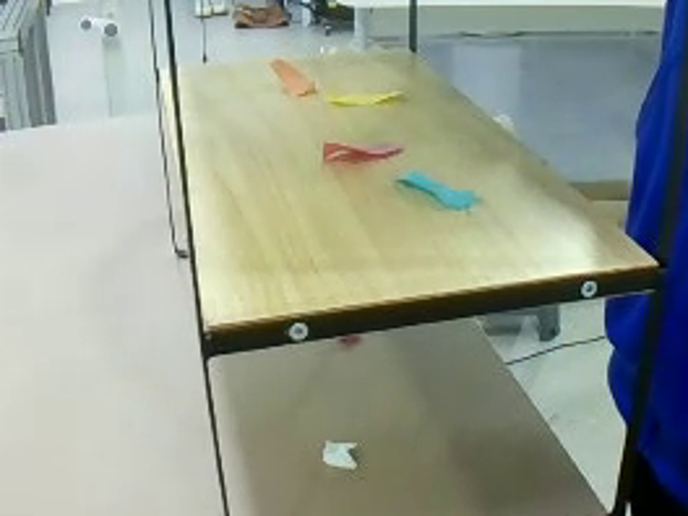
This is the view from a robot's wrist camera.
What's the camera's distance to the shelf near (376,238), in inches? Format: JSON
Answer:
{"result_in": 17.0}
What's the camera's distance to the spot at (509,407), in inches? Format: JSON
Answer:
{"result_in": 23.0}
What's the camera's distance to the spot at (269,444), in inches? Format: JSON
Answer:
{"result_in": 22.0}
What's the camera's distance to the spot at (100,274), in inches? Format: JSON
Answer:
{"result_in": 29.8}
